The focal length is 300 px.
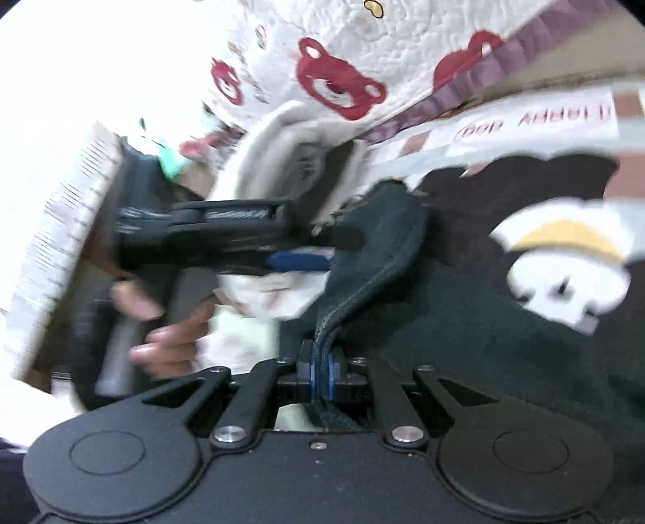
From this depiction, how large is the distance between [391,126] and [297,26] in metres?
0.321

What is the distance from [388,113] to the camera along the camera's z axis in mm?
597

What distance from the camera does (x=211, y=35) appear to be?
26.55 inches

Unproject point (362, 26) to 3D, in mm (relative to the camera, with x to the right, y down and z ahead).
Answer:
(76, -454, 401)

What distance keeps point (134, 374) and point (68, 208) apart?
83.8 centimetres

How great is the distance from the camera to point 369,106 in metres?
0.609

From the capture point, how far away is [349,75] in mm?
550

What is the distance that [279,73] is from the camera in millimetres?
661

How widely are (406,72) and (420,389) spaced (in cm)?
58.2

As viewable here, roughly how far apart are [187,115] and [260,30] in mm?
927

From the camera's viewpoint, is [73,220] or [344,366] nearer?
[344,366]

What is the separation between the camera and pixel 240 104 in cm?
93.7

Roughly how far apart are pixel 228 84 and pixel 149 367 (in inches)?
40.49

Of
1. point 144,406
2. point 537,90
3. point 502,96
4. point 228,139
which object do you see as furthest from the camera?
point 228,139

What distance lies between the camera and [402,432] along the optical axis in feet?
0.183

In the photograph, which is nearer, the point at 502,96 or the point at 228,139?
the point at 502,96

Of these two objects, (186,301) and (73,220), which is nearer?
(186,301)

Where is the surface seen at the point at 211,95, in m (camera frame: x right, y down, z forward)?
(-0.456, -0.760, 1.032)

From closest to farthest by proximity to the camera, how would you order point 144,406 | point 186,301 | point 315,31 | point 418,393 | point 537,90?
point 144,406
point 418,393
point 186,301
point 537,90
point 315,31

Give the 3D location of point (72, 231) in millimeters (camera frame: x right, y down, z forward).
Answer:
(-738, -136, 662)

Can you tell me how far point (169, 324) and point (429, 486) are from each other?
0.688 feet

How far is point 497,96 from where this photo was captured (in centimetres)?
37.8

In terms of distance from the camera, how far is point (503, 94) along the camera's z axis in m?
0.367
